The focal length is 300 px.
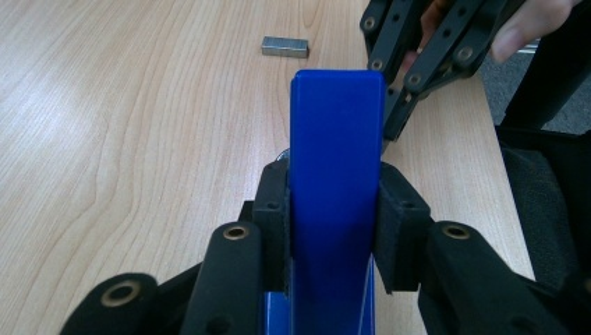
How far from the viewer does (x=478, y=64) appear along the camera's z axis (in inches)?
5.45

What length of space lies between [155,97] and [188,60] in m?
0.042

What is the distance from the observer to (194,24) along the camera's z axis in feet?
0.857

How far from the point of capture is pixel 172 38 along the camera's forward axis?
0.253 m

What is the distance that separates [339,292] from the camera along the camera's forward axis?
0.255ft

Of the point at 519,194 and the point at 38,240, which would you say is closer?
the point at 38,240

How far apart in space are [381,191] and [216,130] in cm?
15.6

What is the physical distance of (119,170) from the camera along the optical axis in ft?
0.633

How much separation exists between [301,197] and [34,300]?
17.3cm

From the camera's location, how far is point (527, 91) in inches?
15.20

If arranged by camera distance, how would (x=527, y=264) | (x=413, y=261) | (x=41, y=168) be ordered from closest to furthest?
(x=413, y=261), (x=527, y=264), (x=41, y=168)

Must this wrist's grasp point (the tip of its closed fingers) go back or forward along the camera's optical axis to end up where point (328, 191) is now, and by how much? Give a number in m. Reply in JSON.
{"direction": "back", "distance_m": 0.041}

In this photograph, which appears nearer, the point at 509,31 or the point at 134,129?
the point at 509,31

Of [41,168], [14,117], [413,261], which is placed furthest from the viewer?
[14,117]

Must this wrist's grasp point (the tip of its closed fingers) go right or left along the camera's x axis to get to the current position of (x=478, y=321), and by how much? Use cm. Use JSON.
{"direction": "right", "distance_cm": 1.7}

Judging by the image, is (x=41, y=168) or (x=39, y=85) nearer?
(x=41, y=168)

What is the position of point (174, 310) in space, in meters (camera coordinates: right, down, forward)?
(-0.024, 0.029, 0.060)

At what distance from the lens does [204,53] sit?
9.56 inches

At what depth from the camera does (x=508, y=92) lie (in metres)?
1.045

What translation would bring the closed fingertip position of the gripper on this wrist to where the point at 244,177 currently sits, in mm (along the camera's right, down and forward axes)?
(-41, -1, 75)

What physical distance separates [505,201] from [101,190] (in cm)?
24.4

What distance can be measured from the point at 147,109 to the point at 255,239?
0.194 metres

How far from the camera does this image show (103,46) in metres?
0.251

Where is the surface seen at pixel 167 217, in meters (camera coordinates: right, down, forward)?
(-0.075, 0.029, 0.177)

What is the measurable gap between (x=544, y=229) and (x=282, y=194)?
244 mm

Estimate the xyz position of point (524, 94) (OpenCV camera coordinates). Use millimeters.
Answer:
(299, -96, 391)

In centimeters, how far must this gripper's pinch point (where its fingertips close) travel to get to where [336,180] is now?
4.2
